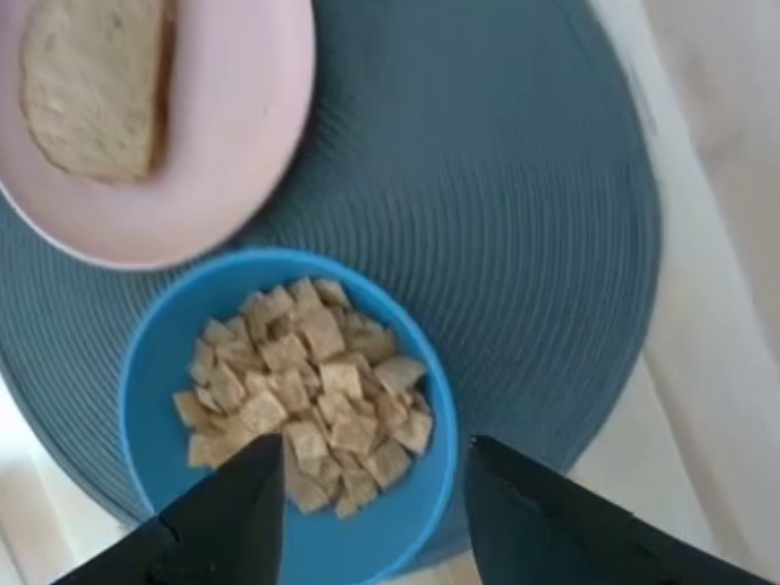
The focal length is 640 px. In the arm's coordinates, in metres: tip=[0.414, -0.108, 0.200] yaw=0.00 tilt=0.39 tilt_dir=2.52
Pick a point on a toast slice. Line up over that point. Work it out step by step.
Toast slice: pixel (99, 38)
Spot straight below the gripper: (478, 340)
Offset right in the picture: about -0.184 m
Offset up in the picture: about 0.148 m
Picture right, in the arm's axes = (cos(yaw), sin(yaw)) = (cos(0.00), sin(0.00)) = (1.000, 0.000)
Picture up, in the arm's axes = (-sin(yaw), cos(yaw)) = (0.000, 1.000)
Move = offset right * picture right + offset up * picture up = -0.184 * (1.000, 0.000) + 0.148 * (0.000, 1.000) = (-0.184, 0.148) m
Goal = tip + move = (0.414, -0.108) + (-0.184, 0.148) = (0.230, 0.040) m
Length of the move = sqrt((-0.184)^2 + 0.148^2) = 0.236 m
Lined up already (within 0.02 m)? 0.236 >= 0.02, so no
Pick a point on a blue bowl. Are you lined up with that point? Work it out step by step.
Blue bowl: pixel (343, 554)
Spot straight below the gripper: (478, 340)
Offset right in the picture: about -0.053 m
Offset up in the picture: about -0.094 m
Picture right, in the arm's axes = (cos(yaw), sin(yaw)) = (cos(0.00), sin(0.00)) = (1.000, 0.000)
Picture up, in the arm's axes = (-sin(yaw), cos(yaw)) = (0.000, 1.000)
Move = offset right * picture right + offset up * picture up = -0.053 * (1.000, 0.000) + (-0.094) * (0.000, 1.000) = (-0.053, -0.094) m
Goal = tip + move = (0.414, -0.108) + (-0.053, -0.094) = (0.361, -0.202) m
Length of the move = sqrt((-0.053)^2 + (-0.094)^2) = 0.108 m
Lined up (within 0.02 m)? 0.108 >= 0.02, so no
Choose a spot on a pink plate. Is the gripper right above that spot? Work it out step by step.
Pink plate: pixel (142, 225)
Spot straight below the gripper: (478, 340)
Offset right in the picture: about -0.171 m
Offset up in the picture: about 0.057 m
Picture right, in the arm's axes = (cos(yaw), sin(yaw)) = (cos(0.00), sin(0.00)) = (1.000, 0.000)
Picture up, in the arm's axes = (-sin(yaw), cos(yaw)) = (0.000, 1.000)
Move = offset right * picture right + offset up * picture up = -0.171 * (1.000, 0.000) + 0.057 * (0.000, 1.000) = (-0.171, 0.057) m
Goal = tip + move = (0.414, -0.108) + (-0.171, 0.057) = (0.243, -0.051) m
Length of the move = sqrt((-0.171)^2 + 0.057^2) = 0.180 m
Lined up (within 0.02 m)? 0.180 >= 0.02, so no
